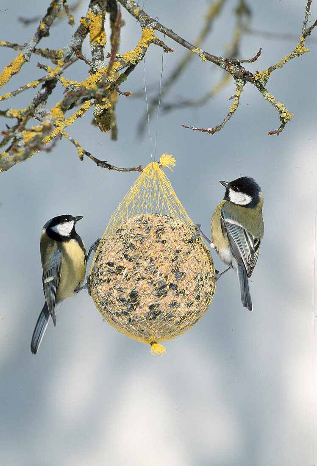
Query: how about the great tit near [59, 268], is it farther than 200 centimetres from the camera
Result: no
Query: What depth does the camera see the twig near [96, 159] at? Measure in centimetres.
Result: around 60.5 centimetres
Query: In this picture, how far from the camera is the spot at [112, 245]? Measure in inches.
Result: around 22.5 inches
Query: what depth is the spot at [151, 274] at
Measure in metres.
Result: around 0.550 metres
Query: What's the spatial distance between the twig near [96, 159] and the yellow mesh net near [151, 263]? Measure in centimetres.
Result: around 11.8 centimetres
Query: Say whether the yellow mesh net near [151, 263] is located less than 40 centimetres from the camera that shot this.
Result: no
